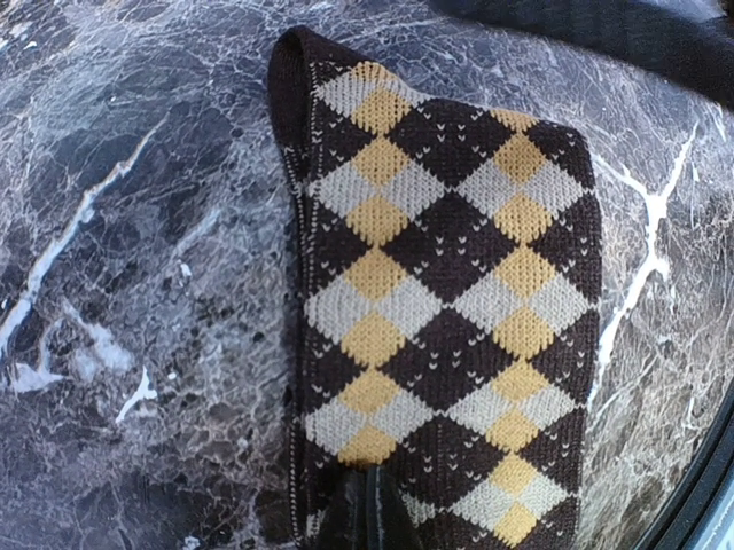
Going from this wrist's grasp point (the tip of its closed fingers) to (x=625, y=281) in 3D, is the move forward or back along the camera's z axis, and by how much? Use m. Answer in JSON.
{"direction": "forward", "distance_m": 0.037}

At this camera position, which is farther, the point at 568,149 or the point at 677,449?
the point at 677,449

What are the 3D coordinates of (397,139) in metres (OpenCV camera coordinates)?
(0.011, -0.037, 0.103)

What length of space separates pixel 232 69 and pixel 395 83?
0.171 ft

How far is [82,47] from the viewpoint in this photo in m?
0.10

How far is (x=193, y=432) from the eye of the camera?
93 mm

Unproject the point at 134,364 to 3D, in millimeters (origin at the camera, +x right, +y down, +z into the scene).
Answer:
(-59, 24, 92)

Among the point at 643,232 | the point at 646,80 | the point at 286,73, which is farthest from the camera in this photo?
the point at 646,80

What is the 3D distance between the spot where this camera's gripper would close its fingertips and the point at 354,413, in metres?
0.02

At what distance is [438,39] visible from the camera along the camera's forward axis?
12.8 centimetres

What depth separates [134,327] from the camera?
93 millimetres

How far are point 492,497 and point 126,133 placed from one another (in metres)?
0.15

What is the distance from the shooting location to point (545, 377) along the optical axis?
3.65 inches

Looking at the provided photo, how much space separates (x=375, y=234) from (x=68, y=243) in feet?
0.29

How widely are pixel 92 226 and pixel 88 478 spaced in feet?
0.24

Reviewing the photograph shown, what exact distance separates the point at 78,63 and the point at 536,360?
6.80 inches

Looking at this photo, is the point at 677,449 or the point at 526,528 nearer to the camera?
the point at 526,528

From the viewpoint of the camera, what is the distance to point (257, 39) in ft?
0.37

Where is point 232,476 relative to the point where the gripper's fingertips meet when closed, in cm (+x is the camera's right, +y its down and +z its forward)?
(-3.6, 0.0, 0.0)

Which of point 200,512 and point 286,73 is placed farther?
point 286,73

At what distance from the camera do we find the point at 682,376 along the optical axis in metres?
0.13

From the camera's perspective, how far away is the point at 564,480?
0.290ft

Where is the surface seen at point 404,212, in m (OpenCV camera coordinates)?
(0.012, -0.016, 0.099)

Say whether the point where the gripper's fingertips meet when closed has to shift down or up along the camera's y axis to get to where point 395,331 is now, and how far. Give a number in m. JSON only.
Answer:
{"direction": "up", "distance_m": 0.041}

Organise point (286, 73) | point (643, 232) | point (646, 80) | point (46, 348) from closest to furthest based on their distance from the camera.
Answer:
1. point (46, 348)
2. point (286, 73)
3. point (643, 232)
4. point (646, 80)

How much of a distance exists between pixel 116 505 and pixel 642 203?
0.729 ft

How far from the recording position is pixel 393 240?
0.10 m
